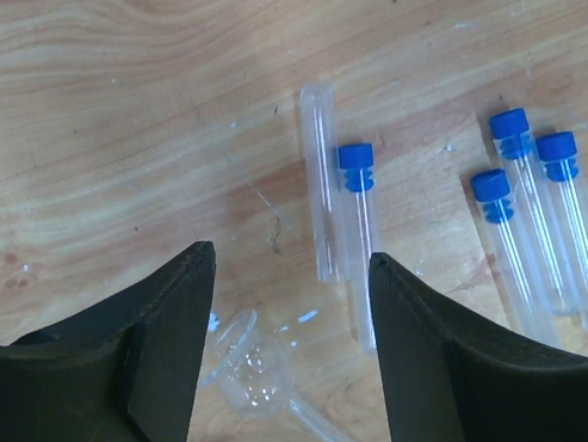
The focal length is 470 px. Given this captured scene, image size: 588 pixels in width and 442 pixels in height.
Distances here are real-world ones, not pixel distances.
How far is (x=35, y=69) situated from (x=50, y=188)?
0.047 meters

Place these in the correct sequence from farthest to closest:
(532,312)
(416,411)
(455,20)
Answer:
(532,312) > (455,20) > (416,411)

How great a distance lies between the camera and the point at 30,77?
17.8cm

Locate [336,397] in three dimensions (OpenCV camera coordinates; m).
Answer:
(0.018, 0.075, 0.202)

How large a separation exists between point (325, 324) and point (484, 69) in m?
0.119

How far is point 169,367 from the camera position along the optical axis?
0.333 feet

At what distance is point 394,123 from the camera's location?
0.179 meters

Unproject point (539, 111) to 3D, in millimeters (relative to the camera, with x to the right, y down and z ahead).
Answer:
(95, -42, 177)

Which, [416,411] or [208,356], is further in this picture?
[208,356]

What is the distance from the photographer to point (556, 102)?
177mm

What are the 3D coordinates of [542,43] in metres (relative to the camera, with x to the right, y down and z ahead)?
(0.094, -0.067, 0.173)

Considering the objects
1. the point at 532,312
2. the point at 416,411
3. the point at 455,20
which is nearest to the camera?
the point at 416,411

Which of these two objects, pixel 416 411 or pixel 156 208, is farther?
pixel 156 208

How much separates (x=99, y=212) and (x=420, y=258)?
131mm

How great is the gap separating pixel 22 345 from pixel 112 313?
2.0 cm

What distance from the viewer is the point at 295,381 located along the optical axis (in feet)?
0.659

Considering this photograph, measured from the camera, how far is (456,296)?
192 millimetres

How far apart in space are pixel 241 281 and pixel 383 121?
86 millimetres

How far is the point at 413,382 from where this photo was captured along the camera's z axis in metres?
0.096

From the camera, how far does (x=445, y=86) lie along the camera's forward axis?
0.176 m

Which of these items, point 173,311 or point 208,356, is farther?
point 208,356

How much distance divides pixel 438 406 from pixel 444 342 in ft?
0.038

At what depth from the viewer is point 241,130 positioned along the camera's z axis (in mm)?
181
